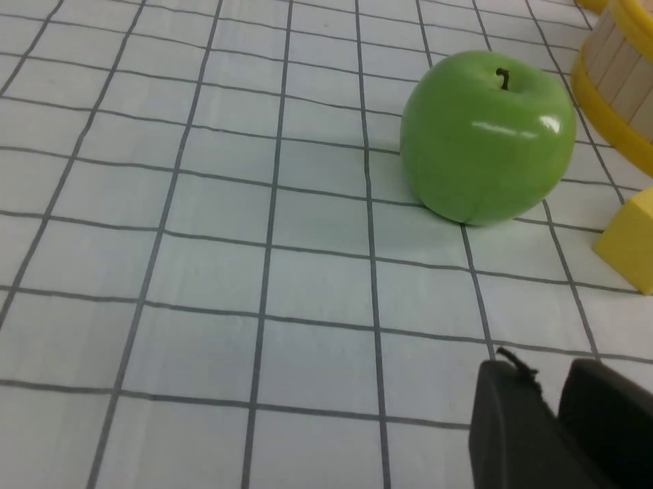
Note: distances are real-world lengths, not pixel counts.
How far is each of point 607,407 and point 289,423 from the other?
14.2cm

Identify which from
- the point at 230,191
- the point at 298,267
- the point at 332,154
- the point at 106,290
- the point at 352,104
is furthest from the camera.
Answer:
the point at 352,104

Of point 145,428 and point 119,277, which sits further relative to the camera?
point 119,277

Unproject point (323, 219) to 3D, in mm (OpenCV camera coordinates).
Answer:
(-1, -12, 297)

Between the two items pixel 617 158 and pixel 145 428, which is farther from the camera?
pixel 617 158

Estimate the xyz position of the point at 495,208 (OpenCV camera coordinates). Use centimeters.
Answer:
(7.9, -1.7, 29.1)

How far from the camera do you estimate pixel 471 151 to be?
271 mm

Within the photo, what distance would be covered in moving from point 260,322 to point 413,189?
111 millimetres

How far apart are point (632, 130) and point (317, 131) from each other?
7.49 inches

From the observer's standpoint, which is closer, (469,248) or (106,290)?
(106,290)

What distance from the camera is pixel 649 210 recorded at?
0.293m

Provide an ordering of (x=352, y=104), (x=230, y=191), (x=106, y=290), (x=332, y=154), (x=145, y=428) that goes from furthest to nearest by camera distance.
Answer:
(x=352, y=104) > (x=332, y=154) > (x=230, y=191) > (x=106, y=290) > (x=145, y=428)

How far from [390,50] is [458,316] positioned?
0.730 feet

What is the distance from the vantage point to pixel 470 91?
26.9 centimetres

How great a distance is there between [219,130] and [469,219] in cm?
13.8

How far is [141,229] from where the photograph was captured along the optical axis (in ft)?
0.885

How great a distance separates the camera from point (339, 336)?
252 millimetres

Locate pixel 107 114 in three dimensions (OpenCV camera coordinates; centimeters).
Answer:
(-11.4, -6.8, 31.8)

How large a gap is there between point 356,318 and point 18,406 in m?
0.132

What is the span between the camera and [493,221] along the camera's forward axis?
0.302 meters

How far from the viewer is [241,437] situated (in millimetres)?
215

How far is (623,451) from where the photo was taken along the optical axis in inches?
3.69

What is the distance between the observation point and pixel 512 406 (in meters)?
0.098
